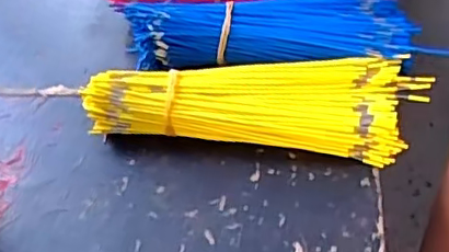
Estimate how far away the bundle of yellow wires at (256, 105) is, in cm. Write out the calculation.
Edge pixels: (79, 89), (399, 128)
Physical size ≈ 25.7 cm
Size in pixels = √((399 − 79)² + (128 − 89)²) = 322 px
Focal length ≈ 650 px
Depth = focal length × physical size ÷ size in pixels = 650 × 25.7 ÷ 322 = 51.9 cm
